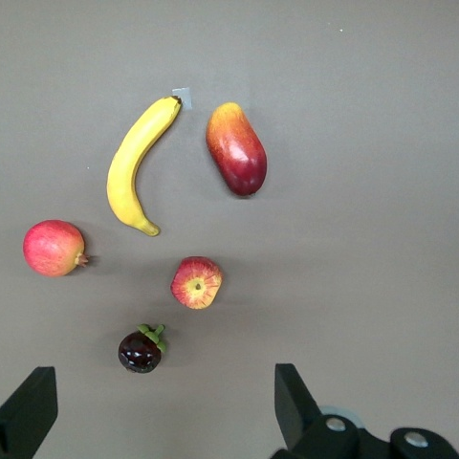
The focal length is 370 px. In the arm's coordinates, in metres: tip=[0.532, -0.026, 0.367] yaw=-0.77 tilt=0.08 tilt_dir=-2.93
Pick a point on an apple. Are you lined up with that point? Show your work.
Apple: at (198, 279)
Going straight down, the gripper lands at: (196, 235)
Gap right in the image ≈ 0.004 m
Gap up in the image ≈ -0.049 m
Image right, in the arm's axes = (cos(yaw), sin(yaw)) = (cos(-0.77), sin(-0.77)) = (0.718, -0.696)
Image up, in the arm's axes = (-sin(yaw), cos(yaw)) = (0.696, 0.718)
Move = gap right × image right + gap up × image up = 0.004 × (0.718, -0.696) + (-0.049) × (0.696, 0.718) = (-0.031, -0.038) m
Target = tip + move = (0.532, -0.026) + (-0.031, -0.038) = (0.501, -0.064) m
Distance to move = √((-0.031)² + (-0.038)²) = 0.049 m
Lined up (within 0.02 m)? 0.049 ≥ 0.02, so no
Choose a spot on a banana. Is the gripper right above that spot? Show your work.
Banana: at (160, 115)
Going straight down, the gripper lands at: (196, 235)
Gap right in the image ≈ -0.043 m
Gap up in the image ≈ 0.164 m
Image right, in the arm's axes = (cos(yaw), sin(yaw)) = (cos(-0.77), sin(-0.77)) = (0.718, -0.696)
Image up, in the arm's axes = (-sin(yaw), cos(yaw)) = (0.696, 0.718)
Move = gap right × image right + gap up × image up = -0.043 × (0.718, -0.696) + 0.164 × (0.696, 0.718) = (0.083, 0.148) m
Target = tip + move = (0.532, -0.026) + (0.083, 0.148) = (0.615, 0.122) m
Distance to move = √(0.083² + 0.148²) = 0.170 m
Lined up (within 0.02 m)? 0.170 ≥ 0.02, so no
